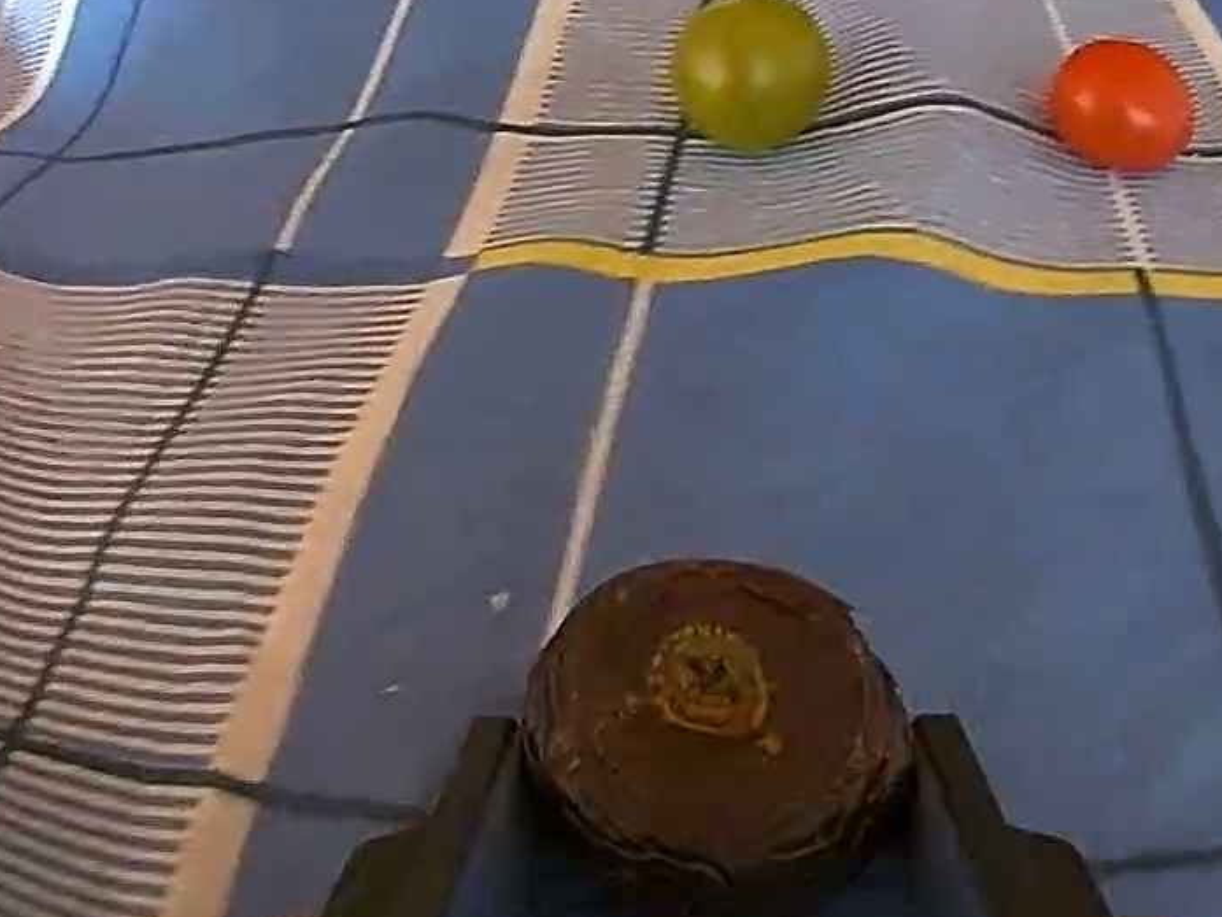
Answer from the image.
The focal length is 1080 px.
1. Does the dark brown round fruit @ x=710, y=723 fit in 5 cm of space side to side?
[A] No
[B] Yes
B
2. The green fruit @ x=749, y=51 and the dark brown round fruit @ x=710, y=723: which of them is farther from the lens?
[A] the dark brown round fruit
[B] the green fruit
B
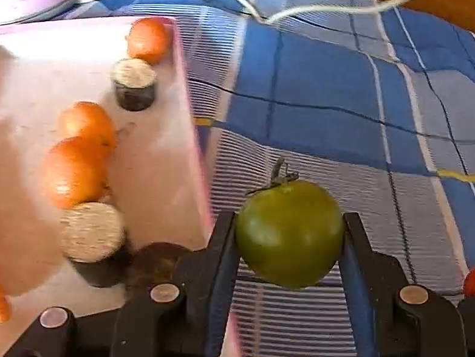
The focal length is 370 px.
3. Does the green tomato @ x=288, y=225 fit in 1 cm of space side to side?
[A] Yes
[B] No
B
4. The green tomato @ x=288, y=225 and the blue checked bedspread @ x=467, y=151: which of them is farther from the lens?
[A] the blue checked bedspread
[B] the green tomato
A
